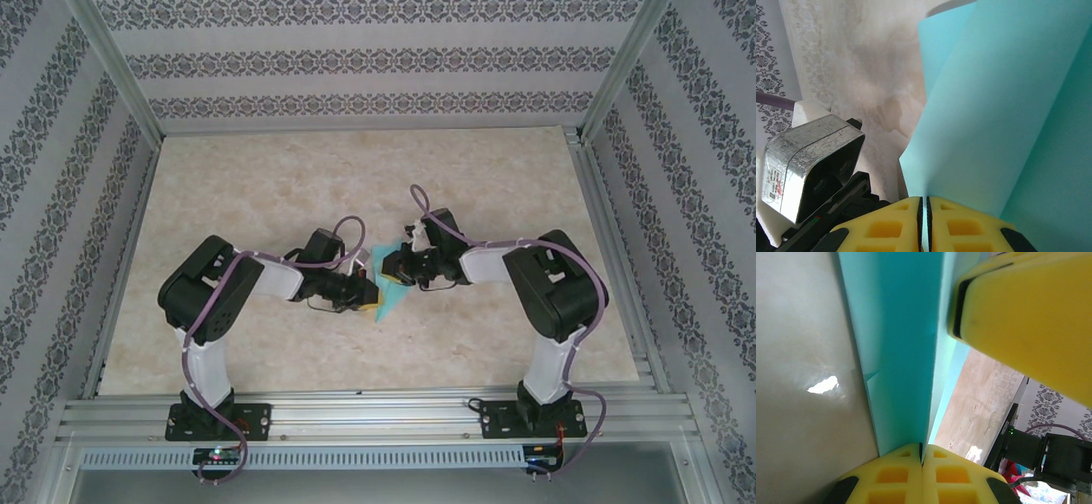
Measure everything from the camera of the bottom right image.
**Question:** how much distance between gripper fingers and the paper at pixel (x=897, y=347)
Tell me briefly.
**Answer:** 5.6 centimetres from the fingertips.

